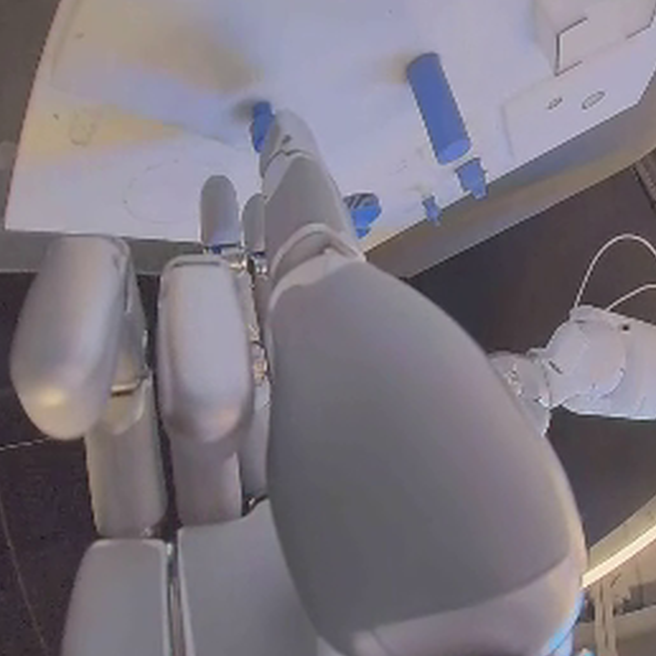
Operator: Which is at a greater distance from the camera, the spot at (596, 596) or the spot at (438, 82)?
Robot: the spot at (596, 596)
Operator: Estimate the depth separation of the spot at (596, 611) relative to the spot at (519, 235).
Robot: 1012mm
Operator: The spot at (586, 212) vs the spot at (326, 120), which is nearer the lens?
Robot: the spot at (326, 120)
